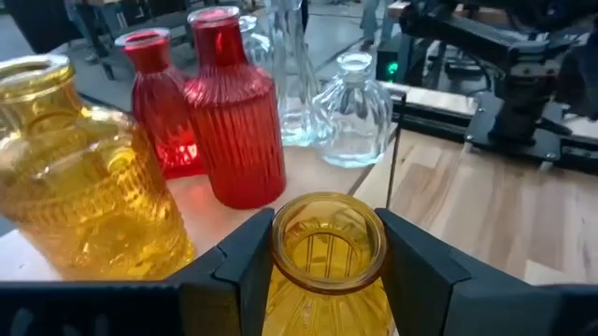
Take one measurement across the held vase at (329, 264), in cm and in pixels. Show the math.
Actual size ≈ 3.2 cm
Endpoints: (274, 264), (385, 264)
Apparent size = 385 - 274 = 111 px
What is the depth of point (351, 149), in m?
0.25
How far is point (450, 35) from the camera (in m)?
0.50
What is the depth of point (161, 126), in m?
0.24
